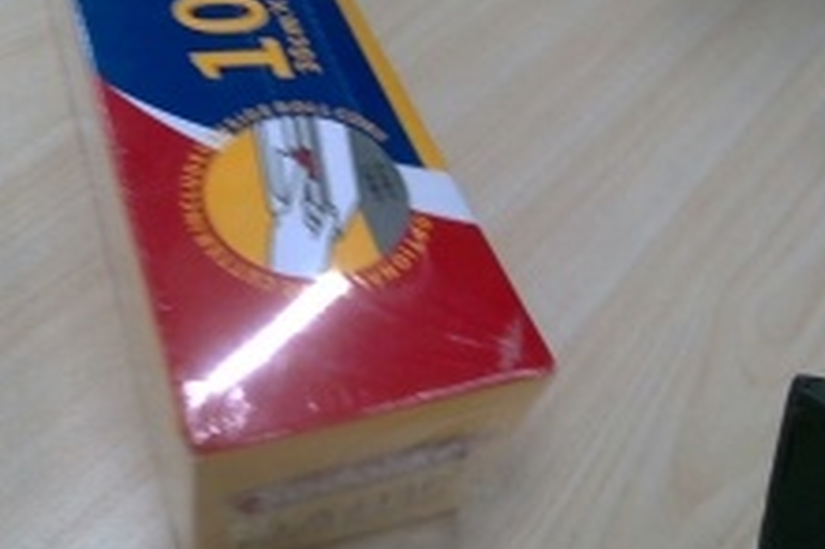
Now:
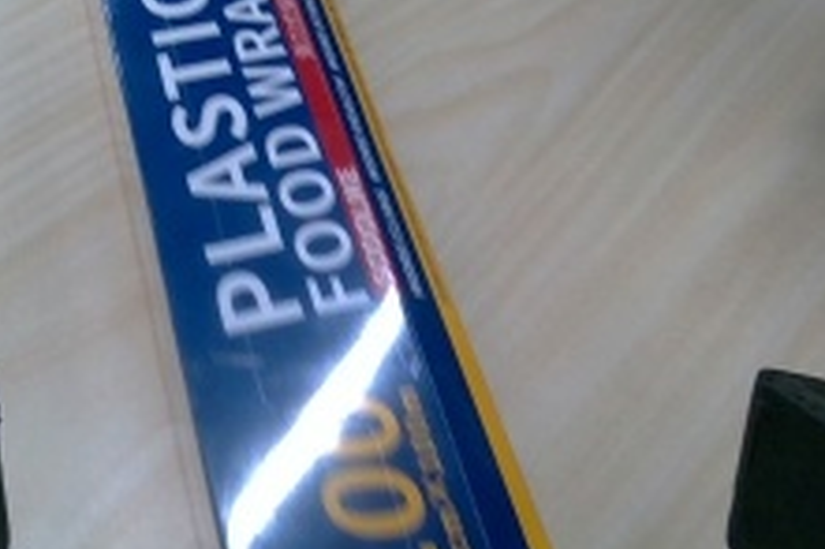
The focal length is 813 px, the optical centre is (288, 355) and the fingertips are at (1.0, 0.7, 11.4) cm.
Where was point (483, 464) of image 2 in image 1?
[324, 1]
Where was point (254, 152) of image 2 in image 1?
out of view
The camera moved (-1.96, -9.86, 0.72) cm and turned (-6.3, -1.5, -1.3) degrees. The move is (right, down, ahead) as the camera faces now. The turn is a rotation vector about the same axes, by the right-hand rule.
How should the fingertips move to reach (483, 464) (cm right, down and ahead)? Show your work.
Same point in image 1: (324, 1)
Lens distortion: small
With the camera's turn undone = (324, 1) rotated by (6.3, 1.5, 1.3) degrees = (358, -111)
Disparity in y = -111 - 464 = -575 px
Pixels from centre = -111 - 355 = -466 px
Depth = (focal length × move down - pixels from centre × move ahead) / disparity = (813 × (-9.86) - (-466) × 0.72) / (-575) = (-8016.18 - (-335.52)) / (-575) = -7680.66 / (-575) = 13.4 cm
Right of the camera = (x - centre x) × depth / focal length = (483 - 288) × 13.4 / 813 = 3.2 cm
Down from the camera = (y - centre y) × depth / focal length = (464 - 355) × 13.4 / 813 = 1.8 cm
Offset = (right, down, depth) - fingertips = (3.2, 1.8, 13.4) - (1.0, 0.7, 11.4) = (2.2, 1.1, 2.0) cm
Between the fingers? no
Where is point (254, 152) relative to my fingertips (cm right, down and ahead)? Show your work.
Same point in image 1: out of view, so can't triangulate
Estimated depth ≈ 16.4 cm
Right of the camera = (x - centre x) × depth / focal length = (254 - 288) × 16.4 / 813 = -0.7 cm
Down from the camera = (y - centre y) × depth / focal length = (152 - 355) × 16.4 / 813 = -4.1 cm
Offset = (right, down, depth) - fingertips = (-0.7, -4.1, 16.4) - (1.0, 0.7, 11.4) = (-1.7, -4.8, 5.0) cm
Between the fingers? no
